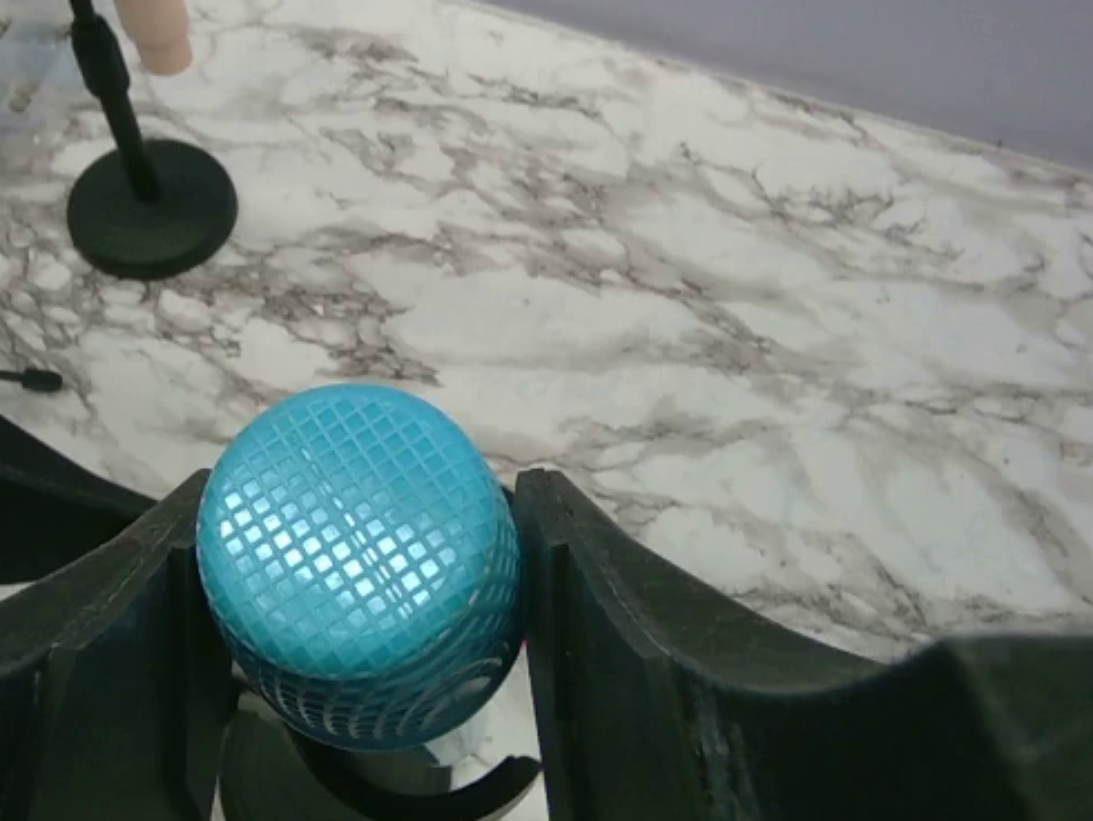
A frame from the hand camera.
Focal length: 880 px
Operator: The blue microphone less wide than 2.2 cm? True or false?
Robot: false
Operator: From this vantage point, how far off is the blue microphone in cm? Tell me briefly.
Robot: The blue microphone sits 10.8 cm from the camera.
